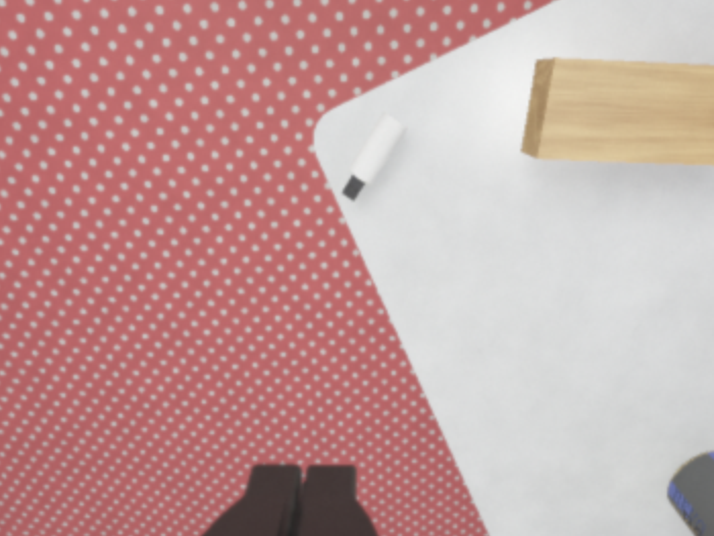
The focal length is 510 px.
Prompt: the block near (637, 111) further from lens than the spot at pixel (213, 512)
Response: No

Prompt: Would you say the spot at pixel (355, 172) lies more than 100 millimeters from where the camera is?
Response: Yes

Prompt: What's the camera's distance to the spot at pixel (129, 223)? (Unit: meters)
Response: Roughly 1.150 meters

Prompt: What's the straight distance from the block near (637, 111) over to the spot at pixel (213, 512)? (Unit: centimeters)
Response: Roughly 153.1 centimeters

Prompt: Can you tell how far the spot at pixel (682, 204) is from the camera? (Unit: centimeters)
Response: Roughly 29.6 centimeters

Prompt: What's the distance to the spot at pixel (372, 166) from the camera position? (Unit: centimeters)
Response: Roughly 27.5 centimeters

